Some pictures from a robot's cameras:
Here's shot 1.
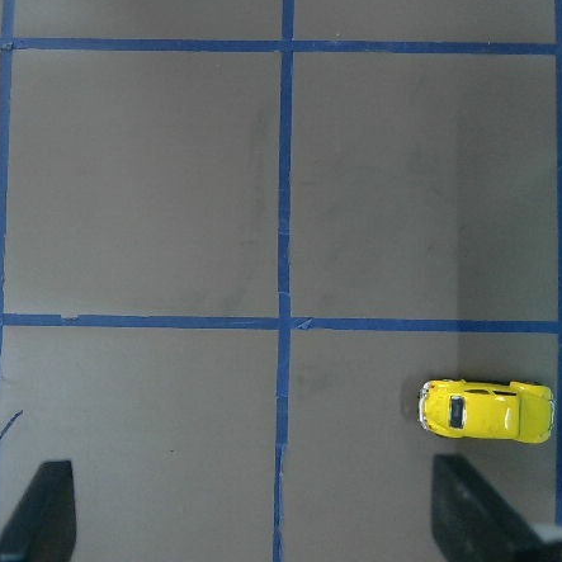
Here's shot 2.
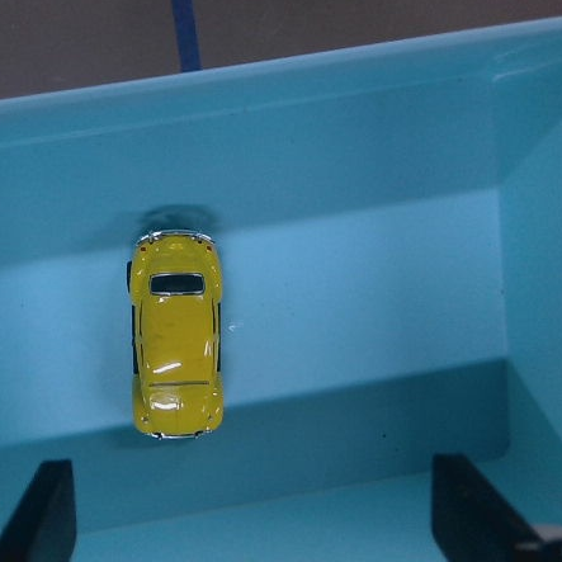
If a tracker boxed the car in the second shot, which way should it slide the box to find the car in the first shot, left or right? right
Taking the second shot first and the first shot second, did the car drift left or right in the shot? right
